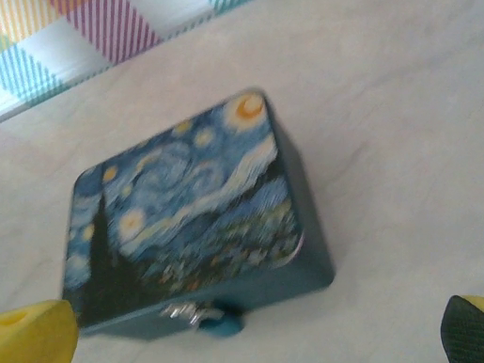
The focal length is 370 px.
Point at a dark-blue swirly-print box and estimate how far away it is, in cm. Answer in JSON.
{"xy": [184, 220], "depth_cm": 23.1}
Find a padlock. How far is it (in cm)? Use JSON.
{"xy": [217, 321], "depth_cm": 24.2}
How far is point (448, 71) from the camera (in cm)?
28.2
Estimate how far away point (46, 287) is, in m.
0.37
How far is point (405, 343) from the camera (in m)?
0.21
